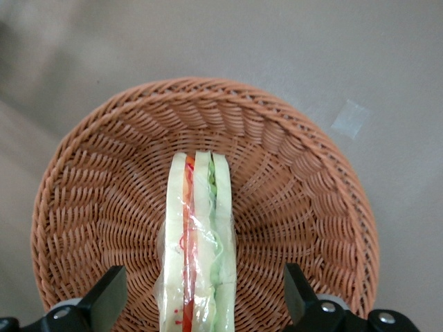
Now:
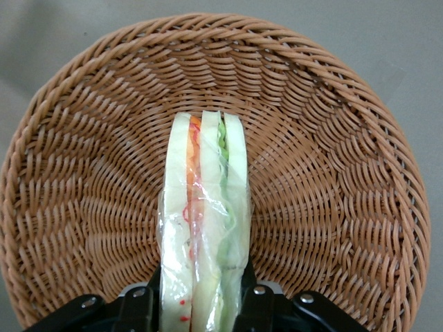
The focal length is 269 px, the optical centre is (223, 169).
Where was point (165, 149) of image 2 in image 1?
[165, 182]
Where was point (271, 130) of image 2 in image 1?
[253, 164]
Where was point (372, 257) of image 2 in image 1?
[337, 271]
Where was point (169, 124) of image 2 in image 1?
[169, 159]
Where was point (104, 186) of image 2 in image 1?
[116, 210]
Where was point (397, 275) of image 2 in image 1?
[354, 287]
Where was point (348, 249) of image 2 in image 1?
[320, 263]
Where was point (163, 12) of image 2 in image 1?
[163, 63]
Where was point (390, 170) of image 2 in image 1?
[346, 203]
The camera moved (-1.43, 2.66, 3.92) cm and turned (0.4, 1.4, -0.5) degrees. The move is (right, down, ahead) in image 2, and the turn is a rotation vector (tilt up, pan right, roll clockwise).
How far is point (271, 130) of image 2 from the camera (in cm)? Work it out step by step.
Match in image 1: (253, 164)
Lens distortion: small
Corrected for the turn = (253, 164) rotated by (-0.4, -1.4, 0.5) degrees = (246, 166)
Parallax in y = 166 − 130 = 36 px
Pixels from centre = 166 − 169 = -3 px
Depth = (focal length × move down − pixels from centre × move ahead) / parallax = (269 × 2.66 − (-3) × 3.92) / 36 = (715.54 − (-11.76)) / 36 = 727.3 / 36 = 20.2 cm
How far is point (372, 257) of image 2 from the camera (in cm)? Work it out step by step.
Match in image 1: (337, 271)
Lens distortion: small
Corrected for the turn = (337, 271) rotated by (-0.4, -1.4, 0.5) degrees = (329, 273)
Parallax in x = 329 − 372 = -43 px
Pixels from centre = 329 − 223 = 106 px
Depth = (focal length × move right − pixels from centre × move ahead) / parallax = (269 × (-1.43) − 106 × 3.92) / (-43) = (-384.67 − 415.52) / (-43) = -800.19 / (-43) = 18.6 cm
